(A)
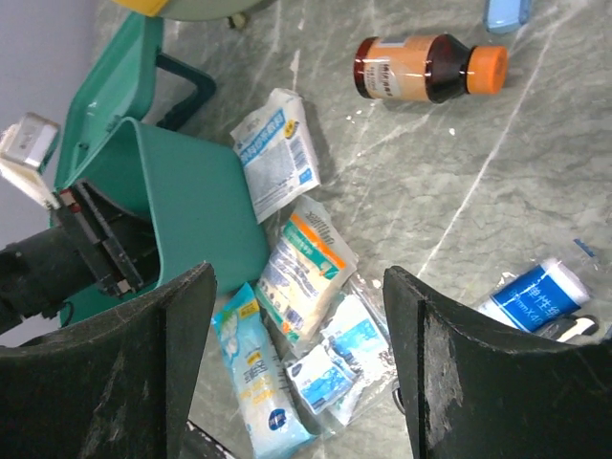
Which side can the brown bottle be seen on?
Right
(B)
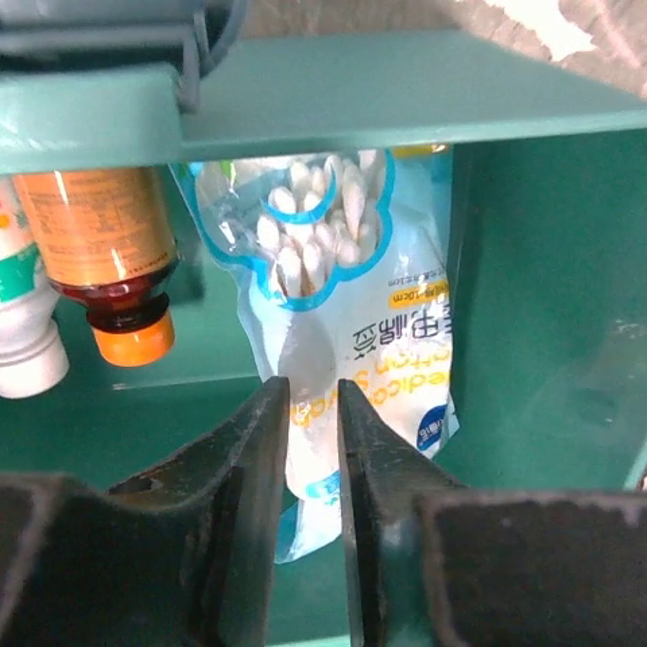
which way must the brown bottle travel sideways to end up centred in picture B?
Right
